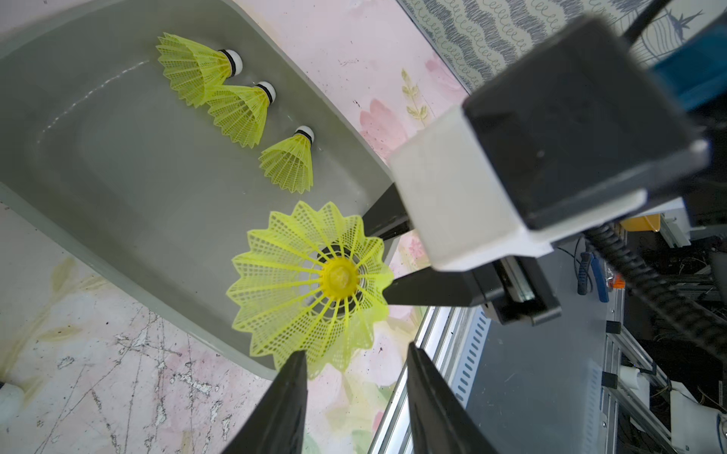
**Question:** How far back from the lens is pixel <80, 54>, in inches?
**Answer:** Looks like 9 inches.

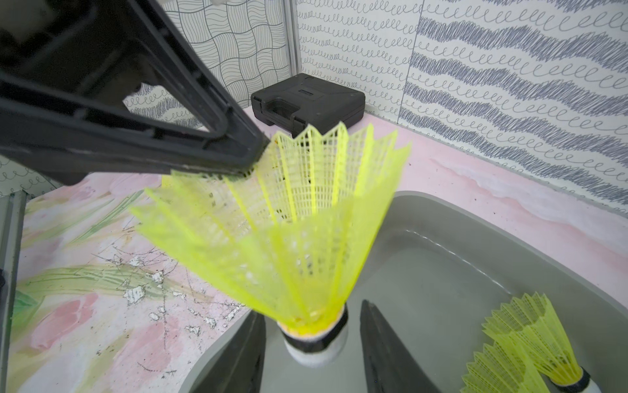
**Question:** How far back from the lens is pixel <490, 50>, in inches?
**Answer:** Looks like 15 inches.

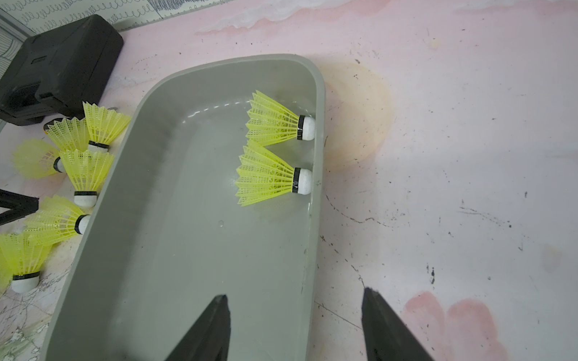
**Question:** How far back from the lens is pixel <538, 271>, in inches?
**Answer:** Looks like 7 inches.

